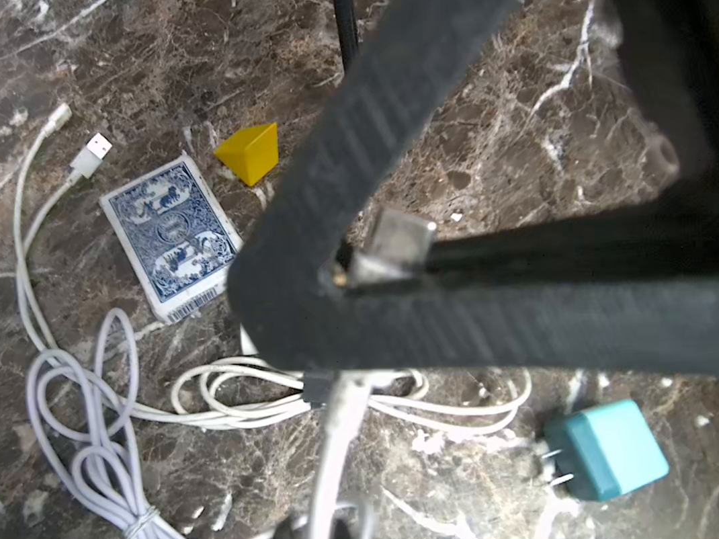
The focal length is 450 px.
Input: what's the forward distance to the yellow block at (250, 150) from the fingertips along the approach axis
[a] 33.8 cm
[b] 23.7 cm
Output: [b] 23.7 cm
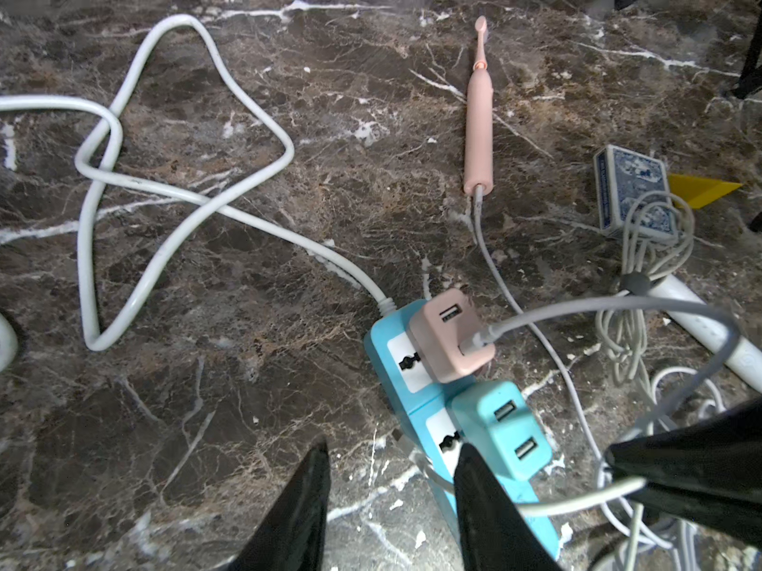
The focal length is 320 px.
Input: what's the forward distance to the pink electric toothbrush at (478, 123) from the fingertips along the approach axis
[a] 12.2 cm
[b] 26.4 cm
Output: [b] 26.4 cm
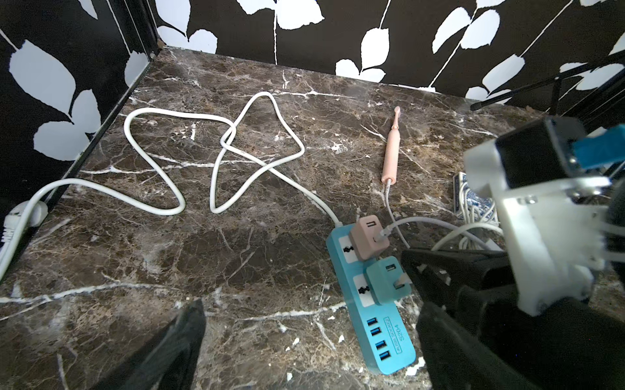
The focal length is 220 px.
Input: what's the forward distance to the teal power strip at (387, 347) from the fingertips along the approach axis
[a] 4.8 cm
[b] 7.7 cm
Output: [b] 7.7 cm
